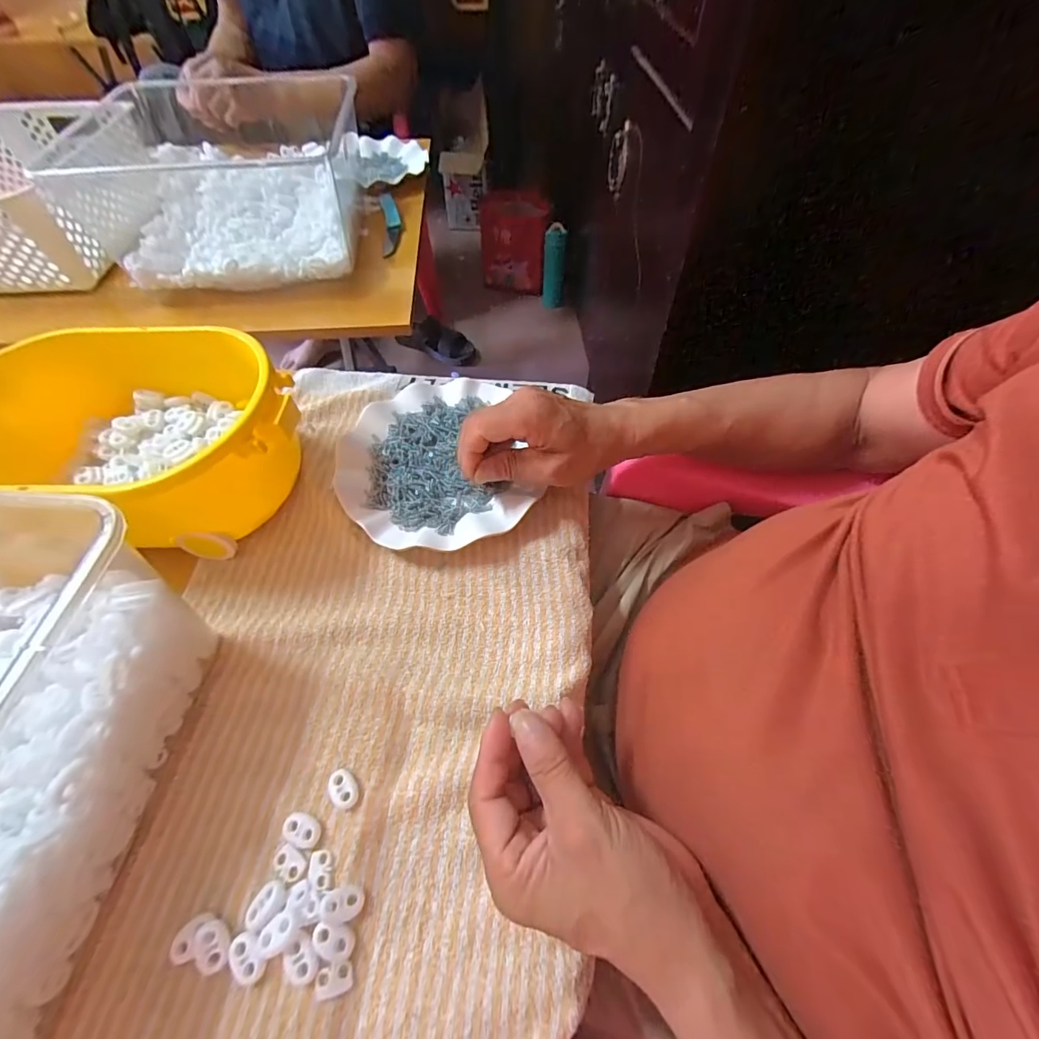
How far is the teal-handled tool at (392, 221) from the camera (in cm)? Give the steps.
Edges: (387, 192), (393, 255)
Real span parallel to the image plane: about 9.5 cm
Span in pixels = sqrt((393 - 387)^2 + (255 - 192)^2) = 63 px
Focal length: about 460 px
Depth = focal length * real span / span in pixels = 460 * 9.5 / 63 = 69.4 cm
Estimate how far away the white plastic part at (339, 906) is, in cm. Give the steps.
Edges: (319, 904), (363, 904)
Real span parallel to the image plane: about 2.4 cm
Span in pixels = 363 - 319 = 44 px
Depth = focal length * real span / span in pixels = 460 * 2.4 / 44 = 25.1 cm
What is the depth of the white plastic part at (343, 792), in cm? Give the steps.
Edges: (343, 768), (343, 811)
Real span parallel to the image plane: about 2.6 cm
Span in pixels = 811 - 768 = 43 px
Depth = focal length * real span / span in pixels = 460 * 2.6 / 43 = 27.8 cm
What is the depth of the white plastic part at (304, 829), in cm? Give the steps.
Edges: (281, 831), (321, 831)
Real span parallel to the image plane: about 2.4 cm
Span in pixels = 321 - 281 = 40 px
Depth = focal length * real span / span in pixels = 460 * 2.4 / 40 = 27.6 cm
